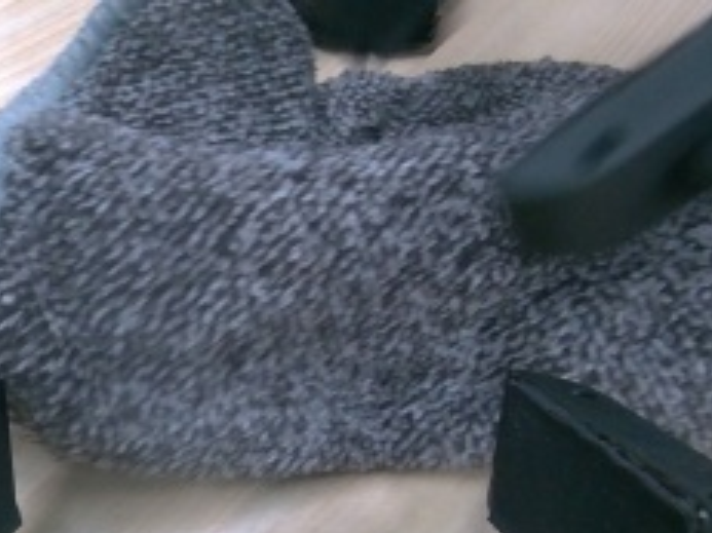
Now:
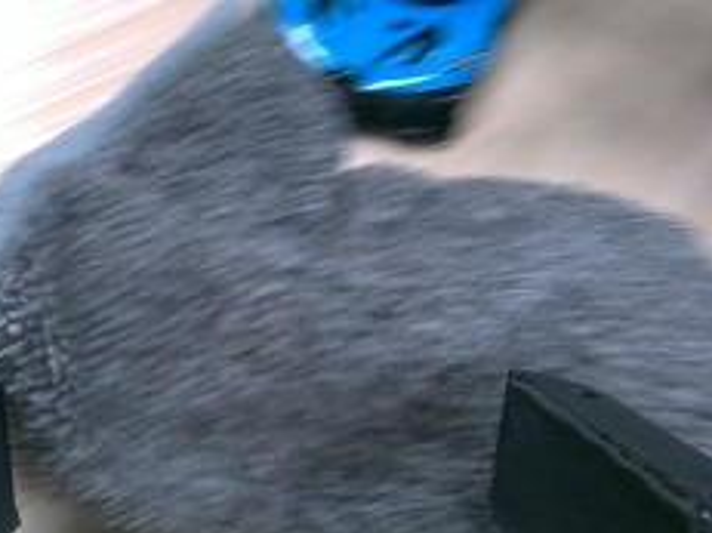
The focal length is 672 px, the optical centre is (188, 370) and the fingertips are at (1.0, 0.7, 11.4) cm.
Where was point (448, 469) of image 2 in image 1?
[482, 354]
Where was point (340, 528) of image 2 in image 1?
[385, 434]
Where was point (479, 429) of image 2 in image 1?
[514, 304]
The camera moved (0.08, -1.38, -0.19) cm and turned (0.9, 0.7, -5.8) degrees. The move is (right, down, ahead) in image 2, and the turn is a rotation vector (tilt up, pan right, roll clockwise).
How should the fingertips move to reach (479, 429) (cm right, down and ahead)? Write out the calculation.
Match in image 1: (514, 304)
Lens distortion: small
Without the rotation = (514, 304) rotated by (-0.9, -0.7, 5.8) degrees = (508, 348)
Disparity in y = 348 - 429 = -81 px
Pixels from centre = 348 - 370 = -22 px
Depth = (focal length * move down - pixels from centre * move ahead) / disparity = (672 * (-1.38) - (-22) * (-0.19)) / (-81) = (-927.36 - 4.18) / (-81) = -931.54 / (-81) = 11.5 cm
Right of the camera = (x - centre x) * depth / focal length = (479 - 188) * 11.5 / 672 = 5.0 cm
Down from the camera = (y - centre y) * depth / focal length = (429 - 370) * 11.5 / 672 = 1.0 cm
Offset = (right, down, depth) - fingertips = (5.0, 1.0, 11.5) - (1.0, 0.7, 11.4) = (4.0, 0.3, 0.1) cm
Between the fingers? maybe
